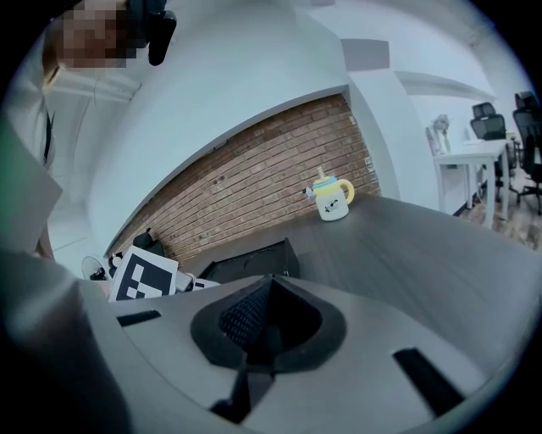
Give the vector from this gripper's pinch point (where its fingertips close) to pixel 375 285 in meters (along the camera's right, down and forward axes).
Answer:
(0.179, 0.065, 0.057)

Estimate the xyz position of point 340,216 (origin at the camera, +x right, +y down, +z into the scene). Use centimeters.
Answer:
(25.7, 0.8, 45.5)

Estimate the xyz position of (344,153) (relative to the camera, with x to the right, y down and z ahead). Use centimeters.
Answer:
(47.7, -40.3, 74.0)

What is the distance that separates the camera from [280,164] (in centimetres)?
81.9

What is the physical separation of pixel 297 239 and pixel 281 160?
1.879 ft

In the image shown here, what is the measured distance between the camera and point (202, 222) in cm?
101.2

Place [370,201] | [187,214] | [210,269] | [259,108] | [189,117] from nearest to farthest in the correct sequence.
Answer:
[210,269] → [370,201] → [259,108] → [189,117] → [187,214]

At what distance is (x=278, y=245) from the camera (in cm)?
31.1

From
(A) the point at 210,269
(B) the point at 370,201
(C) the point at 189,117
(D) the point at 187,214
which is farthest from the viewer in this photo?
(D) the point at 187,214

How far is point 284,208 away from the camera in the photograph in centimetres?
88.3

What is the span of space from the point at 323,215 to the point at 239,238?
0.546 metres

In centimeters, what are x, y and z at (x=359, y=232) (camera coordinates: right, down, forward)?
(24.7, 5.1, 32.2)

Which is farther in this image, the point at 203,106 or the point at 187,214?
the point at 187,214

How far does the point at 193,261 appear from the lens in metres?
0.714

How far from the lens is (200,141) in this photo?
2.387 feet

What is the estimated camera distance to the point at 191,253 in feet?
3.665

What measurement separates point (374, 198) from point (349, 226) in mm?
245

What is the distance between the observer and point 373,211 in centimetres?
38.3

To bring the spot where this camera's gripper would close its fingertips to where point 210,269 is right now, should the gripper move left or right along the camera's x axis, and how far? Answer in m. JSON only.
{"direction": "left", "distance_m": 0.163}

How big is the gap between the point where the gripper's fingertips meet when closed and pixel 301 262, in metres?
0.244

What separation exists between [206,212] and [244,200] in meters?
0.356

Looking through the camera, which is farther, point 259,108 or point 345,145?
point 345,145

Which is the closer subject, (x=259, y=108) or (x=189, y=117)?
(x=259, y=108)

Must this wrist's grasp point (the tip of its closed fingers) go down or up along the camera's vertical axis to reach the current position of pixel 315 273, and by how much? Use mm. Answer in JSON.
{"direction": "down", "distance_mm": 78}

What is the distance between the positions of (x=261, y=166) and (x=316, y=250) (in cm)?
68.6

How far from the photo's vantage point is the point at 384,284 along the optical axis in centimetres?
15.5

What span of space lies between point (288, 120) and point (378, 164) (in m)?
0.665
